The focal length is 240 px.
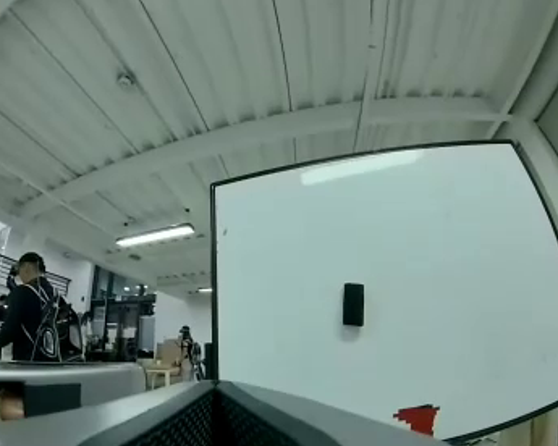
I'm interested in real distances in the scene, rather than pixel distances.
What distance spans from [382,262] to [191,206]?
8.227 ft

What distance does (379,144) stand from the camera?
223.7 centimetres

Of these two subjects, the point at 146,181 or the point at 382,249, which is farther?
the point at 146,181

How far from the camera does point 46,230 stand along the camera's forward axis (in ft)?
7.487

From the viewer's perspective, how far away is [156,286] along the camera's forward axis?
3.077 m

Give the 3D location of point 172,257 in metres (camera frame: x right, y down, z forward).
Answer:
(-1.478, 0.457, 3.153)

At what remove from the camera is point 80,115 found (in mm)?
1459

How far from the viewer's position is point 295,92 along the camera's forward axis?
174.3cm

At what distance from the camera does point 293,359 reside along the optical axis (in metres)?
0.524

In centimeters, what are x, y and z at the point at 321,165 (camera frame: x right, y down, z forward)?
(12.6, -17.1, 74.7)

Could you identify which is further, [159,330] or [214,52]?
[159,330]

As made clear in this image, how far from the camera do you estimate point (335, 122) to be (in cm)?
178.8

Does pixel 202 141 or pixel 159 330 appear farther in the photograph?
pixel 159 330

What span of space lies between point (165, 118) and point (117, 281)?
266.1 cm

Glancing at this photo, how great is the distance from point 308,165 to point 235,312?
1.563ft

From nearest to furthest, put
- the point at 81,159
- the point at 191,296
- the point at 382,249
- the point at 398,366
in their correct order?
the point at 398,366, the point at 382,249, the point at 81,159, the point at 191,296

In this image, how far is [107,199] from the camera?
234.3 cm

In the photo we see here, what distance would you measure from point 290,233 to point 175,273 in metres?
2.931

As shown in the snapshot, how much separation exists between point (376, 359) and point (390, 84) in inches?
73.66

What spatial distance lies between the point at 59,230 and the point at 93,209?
71.3 centimetres

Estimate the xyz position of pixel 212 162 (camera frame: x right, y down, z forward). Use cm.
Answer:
(-58.6, -56.8, 218.8)

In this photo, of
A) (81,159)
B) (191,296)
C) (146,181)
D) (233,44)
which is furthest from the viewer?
(191,296)

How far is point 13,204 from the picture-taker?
6.453 feet
